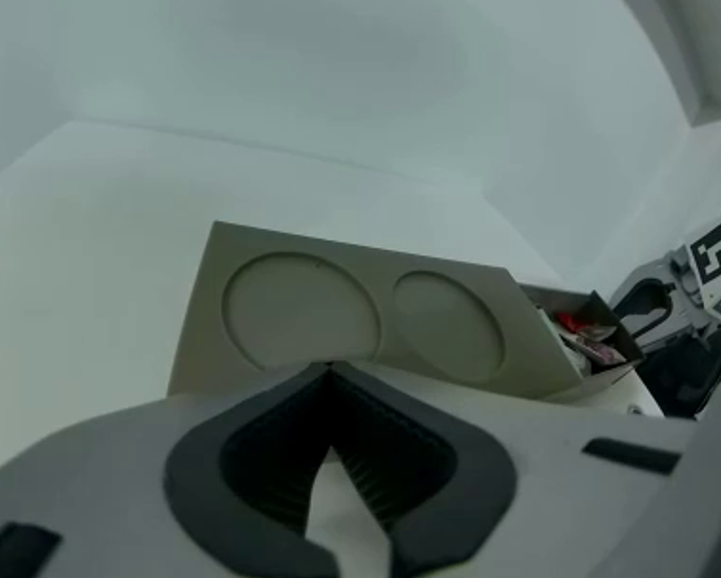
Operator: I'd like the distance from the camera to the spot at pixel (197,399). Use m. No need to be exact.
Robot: About 0.08 m
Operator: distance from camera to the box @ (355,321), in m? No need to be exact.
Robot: About 0.16 m
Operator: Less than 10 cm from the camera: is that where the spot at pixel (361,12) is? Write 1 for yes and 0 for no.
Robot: 0
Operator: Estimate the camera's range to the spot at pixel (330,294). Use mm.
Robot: About 162 mm
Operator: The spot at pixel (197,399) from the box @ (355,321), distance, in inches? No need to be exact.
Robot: About 4 in
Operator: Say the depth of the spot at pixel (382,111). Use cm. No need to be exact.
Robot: About 40 cm
